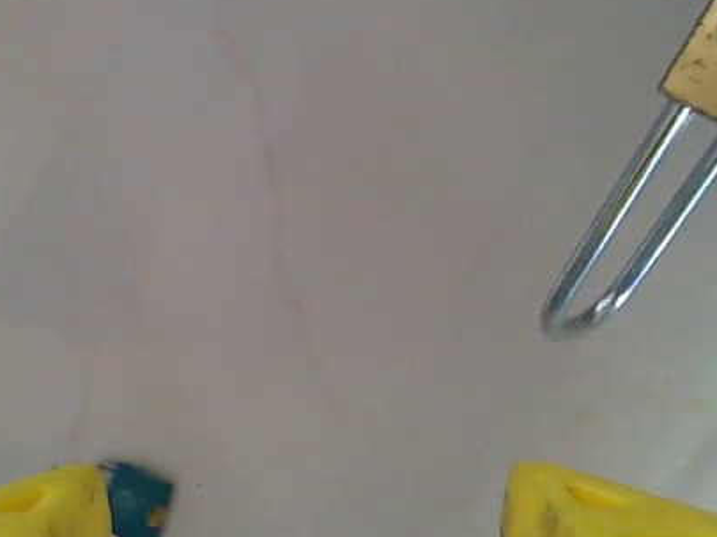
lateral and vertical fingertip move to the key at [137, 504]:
left 0.058 m and down 0.121 m
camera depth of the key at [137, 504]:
0.249 m
